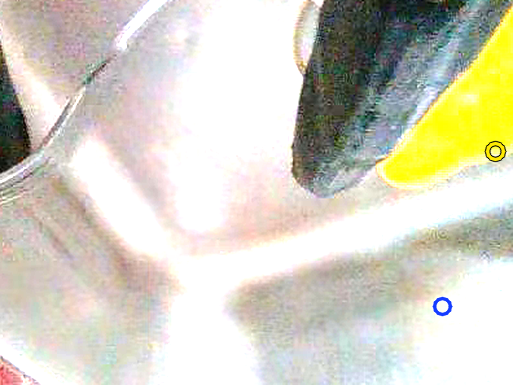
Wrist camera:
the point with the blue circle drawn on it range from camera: 12.8 in
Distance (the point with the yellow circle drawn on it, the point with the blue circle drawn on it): 3.9 in
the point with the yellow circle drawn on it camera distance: 11.6 in
